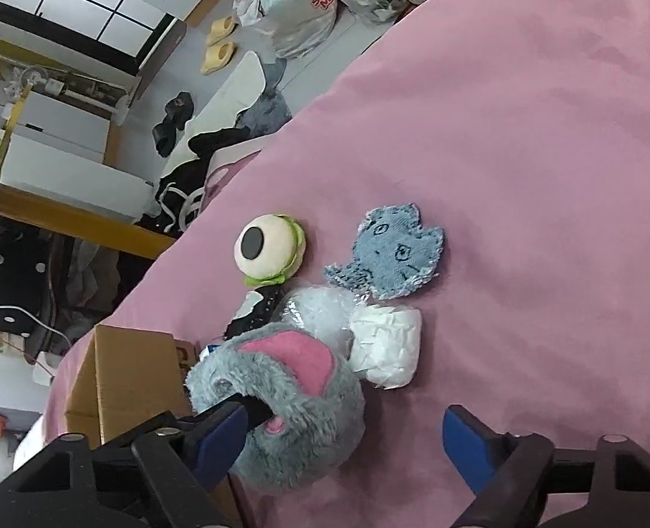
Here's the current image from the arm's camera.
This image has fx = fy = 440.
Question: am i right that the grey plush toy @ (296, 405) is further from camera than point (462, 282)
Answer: no

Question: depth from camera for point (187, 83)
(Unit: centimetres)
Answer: about 188.2 cm

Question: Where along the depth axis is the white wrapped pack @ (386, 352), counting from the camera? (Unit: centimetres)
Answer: about 20.1 cm

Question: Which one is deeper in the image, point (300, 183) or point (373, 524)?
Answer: point (300, 183)

